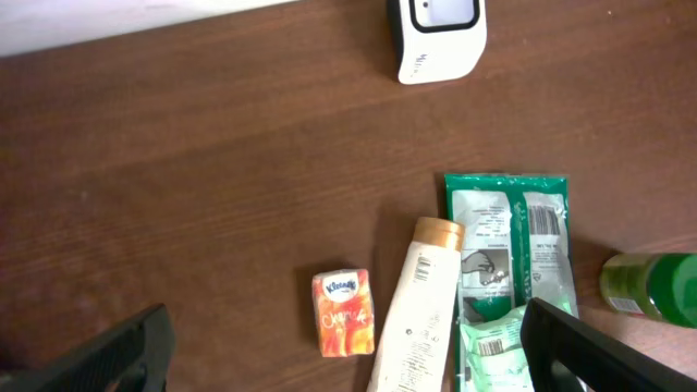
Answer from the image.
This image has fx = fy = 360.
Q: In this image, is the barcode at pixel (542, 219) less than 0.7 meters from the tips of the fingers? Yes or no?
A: Yes.
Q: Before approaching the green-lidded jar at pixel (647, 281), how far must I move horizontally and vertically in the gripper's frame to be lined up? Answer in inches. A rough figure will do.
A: Move the gripper 11 inches right and 6 inches down.
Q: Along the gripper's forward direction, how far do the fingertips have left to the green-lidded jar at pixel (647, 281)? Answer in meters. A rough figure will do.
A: Roughly 0.19 meters ahead of the tips.
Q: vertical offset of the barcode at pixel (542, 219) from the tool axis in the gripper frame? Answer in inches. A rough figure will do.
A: The up/down offset of the barcode at pixel (542, 219) from the tool axis, in the gripper's own frame, is 5 inches down.
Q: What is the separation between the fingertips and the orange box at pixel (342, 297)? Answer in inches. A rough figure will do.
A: I'd put it at 10 inches.
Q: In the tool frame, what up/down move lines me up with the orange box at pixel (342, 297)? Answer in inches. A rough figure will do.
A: In the gripper's own frame, the vertical correction needed to align with the orange box at pixel (342, 297) is 6 inches down.
